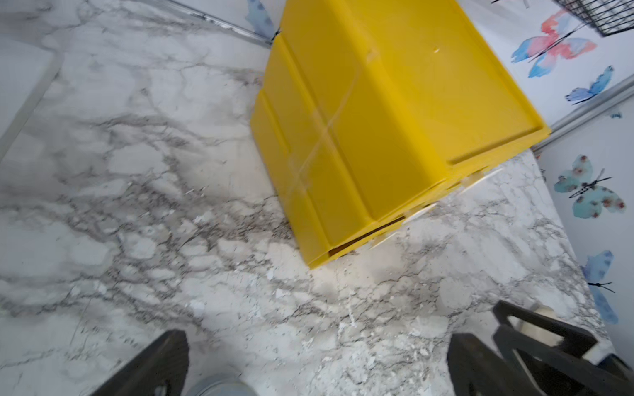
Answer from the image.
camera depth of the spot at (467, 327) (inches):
16.4
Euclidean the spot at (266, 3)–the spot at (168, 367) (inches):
20.2
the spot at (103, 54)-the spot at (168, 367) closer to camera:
spot at (168, 367)
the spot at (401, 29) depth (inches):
8.9
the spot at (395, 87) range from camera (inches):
7.4
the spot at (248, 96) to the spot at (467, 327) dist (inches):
18.0
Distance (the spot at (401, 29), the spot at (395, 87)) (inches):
2.9
